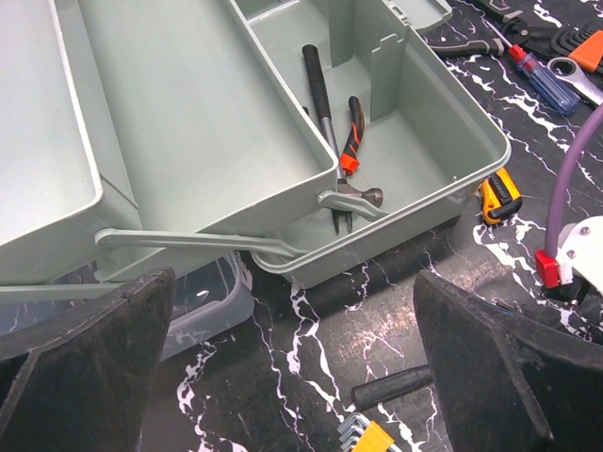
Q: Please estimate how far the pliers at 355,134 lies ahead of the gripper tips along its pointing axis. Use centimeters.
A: 27.8 centimeters from the fingertips.
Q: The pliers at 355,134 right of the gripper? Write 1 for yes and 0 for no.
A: 1
